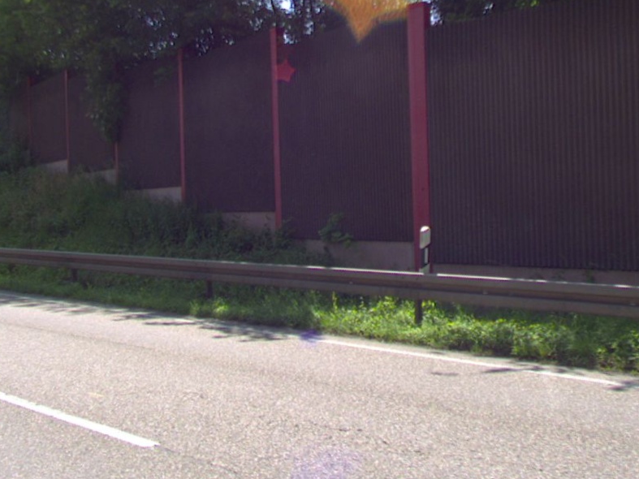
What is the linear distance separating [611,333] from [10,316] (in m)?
7.88

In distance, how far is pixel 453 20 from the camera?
12719 mm

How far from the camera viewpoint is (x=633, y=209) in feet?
33.1

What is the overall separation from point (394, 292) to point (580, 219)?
8.56 feet

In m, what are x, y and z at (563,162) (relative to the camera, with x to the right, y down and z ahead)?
(3.17, -0.98, 10.66)

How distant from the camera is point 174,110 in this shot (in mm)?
18672

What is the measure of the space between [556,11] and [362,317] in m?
4.61

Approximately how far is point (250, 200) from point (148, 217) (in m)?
3.07

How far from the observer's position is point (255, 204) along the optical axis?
16.0 metres

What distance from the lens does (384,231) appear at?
42.1 feet

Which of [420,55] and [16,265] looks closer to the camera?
[420,55]

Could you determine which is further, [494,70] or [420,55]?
[420,55]

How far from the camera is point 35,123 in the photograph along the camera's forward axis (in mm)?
27300

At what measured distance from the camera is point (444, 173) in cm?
1188

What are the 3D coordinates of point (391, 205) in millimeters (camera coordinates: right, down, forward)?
(1121, -519, 12690)

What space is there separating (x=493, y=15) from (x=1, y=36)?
19.7 meters

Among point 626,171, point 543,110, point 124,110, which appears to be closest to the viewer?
point 626,171

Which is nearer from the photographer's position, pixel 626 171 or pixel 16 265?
pixel 626 171

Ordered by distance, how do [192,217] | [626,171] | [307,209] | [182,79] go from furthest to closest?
[182,79]
[192,217]
[307,209]
[626,171]

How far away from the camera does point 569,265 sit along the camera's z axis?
10674 mm

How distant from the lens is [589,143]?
408 inches

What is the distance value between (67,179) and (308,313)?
14705mm

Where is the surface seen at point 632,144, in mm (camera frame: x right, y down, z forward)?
(3829, -1134, 10022)
